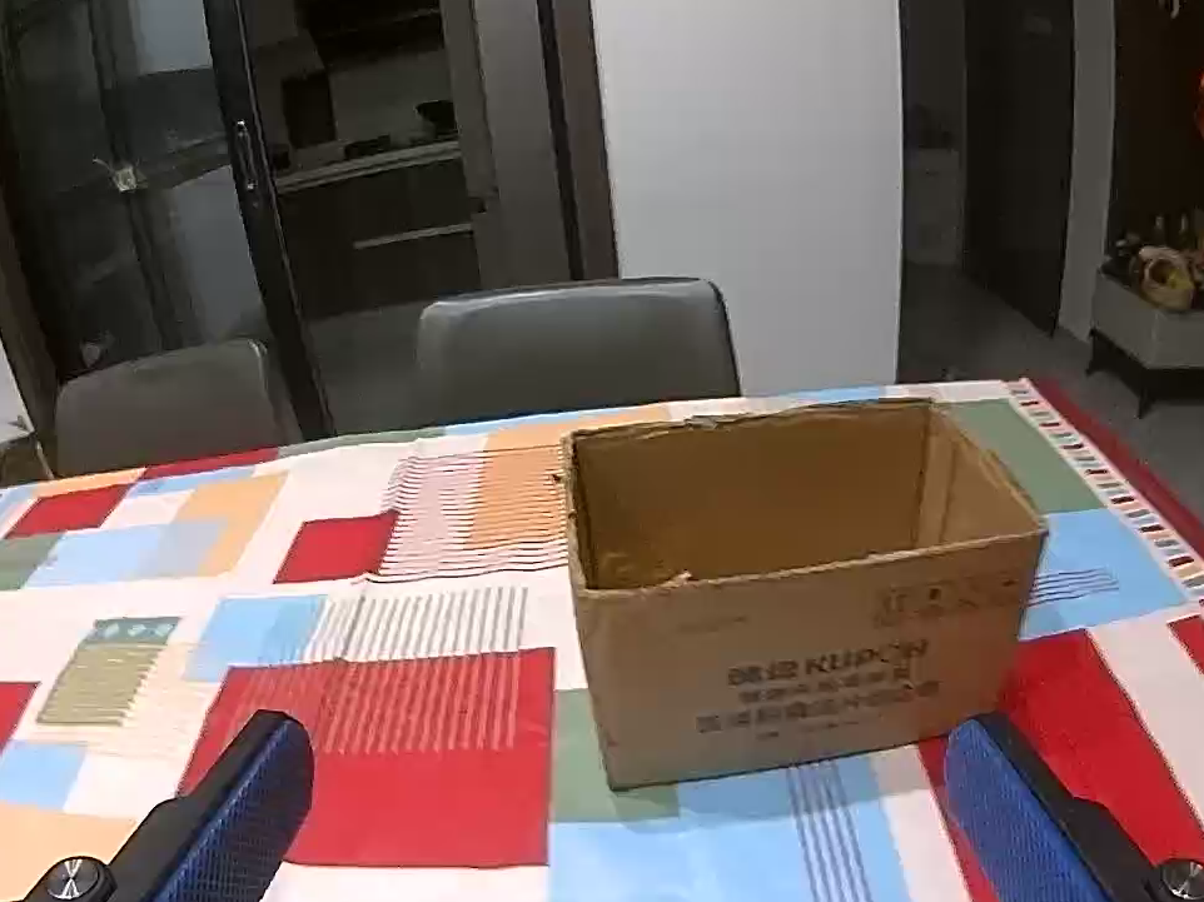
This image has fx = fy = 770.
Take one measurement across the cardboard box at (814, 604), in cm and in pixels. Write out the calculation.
Physical span ≈ 20.4 cm
Opposite edges: (789, 410), (834, 754)
Span in the image = √((834 - 789)² + (754 - 410)²) = 347 px
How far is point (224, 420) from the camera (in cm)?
85.8
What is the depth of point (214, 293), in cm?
159.4
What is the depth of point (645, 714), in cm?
37.6
